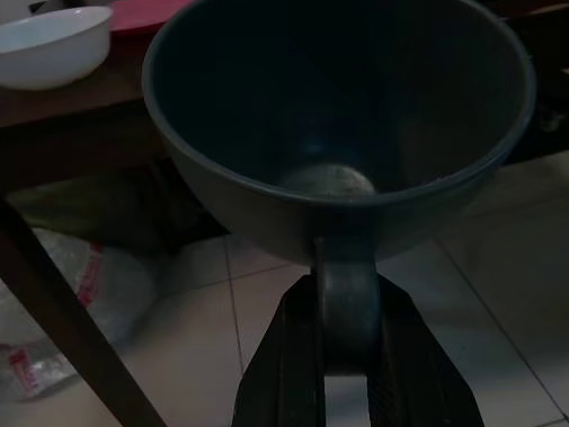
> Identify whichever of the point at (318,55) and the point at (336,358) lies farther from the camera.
The point at (318,55)
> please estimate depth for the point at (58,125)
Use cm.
40.0 cm
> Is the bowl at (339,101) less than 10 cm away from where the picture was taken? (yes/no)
No
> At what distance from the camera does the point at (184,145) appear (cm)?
8.2 cm
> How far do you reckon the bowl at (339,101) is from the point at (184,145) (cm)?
8.8 cm
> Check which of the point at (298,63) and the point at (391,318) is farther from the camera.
The point at (298,63)
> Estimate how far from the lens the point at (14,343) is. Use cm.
89.4 cm
